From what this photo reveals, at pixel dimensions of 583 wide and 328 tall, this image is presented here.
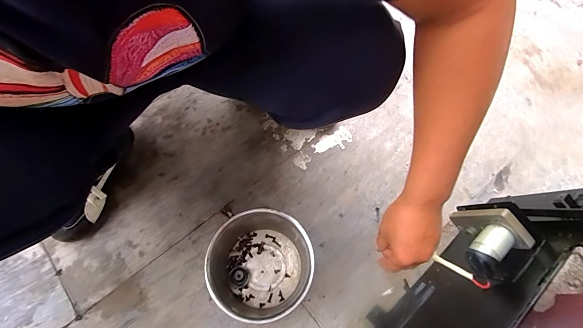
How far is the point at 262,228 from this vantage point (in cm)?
56.2

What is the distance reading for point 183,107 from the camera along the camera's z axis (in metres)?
0.662

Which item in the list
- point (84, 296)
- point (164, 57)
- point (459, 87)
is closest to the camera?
point (164, 57)

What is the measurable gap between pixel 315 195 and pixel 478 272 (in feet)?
0.961

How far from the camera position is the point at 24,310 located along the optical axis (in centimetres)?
50.7

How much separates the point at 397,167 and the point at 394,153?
0.032 meters

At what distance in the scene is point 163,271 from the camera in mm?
532

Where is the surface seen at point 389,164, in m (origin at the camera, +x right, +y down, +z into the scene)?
(0.206, 0.001, 0.621)

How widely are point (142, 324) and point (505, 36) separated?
630 millimetres

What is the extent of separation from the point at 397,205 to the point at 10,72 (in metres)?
0.374

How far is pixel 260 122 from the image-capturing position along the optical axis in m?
0.645

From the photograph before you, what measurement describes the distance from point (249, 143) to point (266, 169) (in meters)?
0.067

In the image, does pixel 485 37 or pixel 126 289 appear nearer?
pixel 485 37

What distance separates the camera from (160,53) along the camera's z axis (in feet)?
0.781

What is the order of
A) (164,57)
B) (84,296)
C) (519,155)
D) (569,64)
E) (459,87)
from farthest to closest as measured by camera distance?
1. (569,64)
2. (519,155)
3. (84,296)
4. (459,87)
5. (164,57)

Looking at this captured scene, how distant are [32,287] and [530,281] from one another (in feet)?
2.554

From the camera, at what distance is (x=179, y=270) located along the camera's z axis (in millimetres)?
533

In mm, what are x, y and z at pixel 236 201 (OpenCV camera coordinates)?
(-107, 74, 582)

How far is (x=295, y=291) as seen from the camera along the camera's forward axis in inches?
20.46

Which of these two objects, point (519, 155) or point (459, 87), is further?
point (519, 155)

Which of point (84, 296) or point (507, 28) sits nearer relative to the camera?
point (507, 28)

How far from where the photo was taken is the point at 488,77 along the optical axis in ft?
0.874

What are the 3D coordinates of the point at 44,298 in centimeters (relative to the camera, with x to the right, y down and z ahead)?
(-42.8, 23.3, 51.3)
